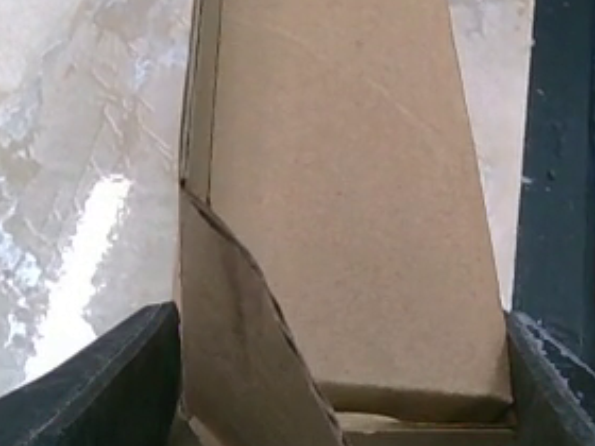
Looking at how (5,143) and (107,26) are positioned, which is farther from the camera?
(107,26)

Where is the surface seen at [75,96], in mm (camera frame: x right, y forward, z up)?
(-77, 296, 44)

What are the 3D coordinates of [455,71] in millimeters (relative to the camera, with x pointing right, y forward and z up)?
(31, 160, 30)

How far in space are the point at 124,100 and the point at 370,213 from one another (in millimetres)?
184

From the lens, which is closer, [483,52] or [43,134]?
[43,134]

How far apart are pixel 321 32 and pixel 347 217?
43mm

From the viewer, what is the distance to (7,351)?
25.5 cm

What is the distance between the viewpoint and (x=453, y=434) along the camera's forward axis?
0.121 meters

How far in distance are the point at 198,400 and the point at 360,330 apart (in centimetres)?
2.5

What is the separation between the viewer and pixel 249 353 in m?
0.116

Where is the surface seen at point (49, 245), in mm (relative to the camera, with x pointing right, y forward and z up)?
(-78, 272, -7)

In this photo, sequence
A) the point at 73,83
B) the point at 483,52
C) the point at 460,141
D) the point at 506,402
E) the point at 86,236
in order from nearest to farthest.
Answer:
1. the point at 506,402
2. the point at 460,141
3. the point at 86,236
4. the point at 73,83
5. the point at 483,52

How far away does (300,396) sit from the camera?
11.4cm

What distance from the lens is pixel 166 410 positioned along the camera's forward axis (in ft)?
0.444

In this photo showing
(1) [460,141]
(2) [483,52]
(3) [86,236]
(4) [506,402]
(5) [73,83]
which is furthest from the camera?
(2) [483,52]

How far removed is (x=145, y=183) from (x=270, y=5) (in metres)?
0.138

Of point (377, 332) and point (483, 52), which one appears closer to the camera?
point (377, 332)

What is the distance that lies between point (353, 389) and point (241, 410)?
0.053 ft

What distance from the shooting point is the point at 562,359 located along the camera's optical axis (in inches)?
4.48

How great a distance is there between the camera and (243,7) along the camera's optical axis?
0.158 meters

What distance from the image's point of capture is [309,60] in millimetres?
153

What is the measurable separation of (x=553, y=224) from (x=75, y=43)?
19.0 centimetres

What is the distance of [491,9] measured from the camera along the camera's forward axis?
0.353 metres
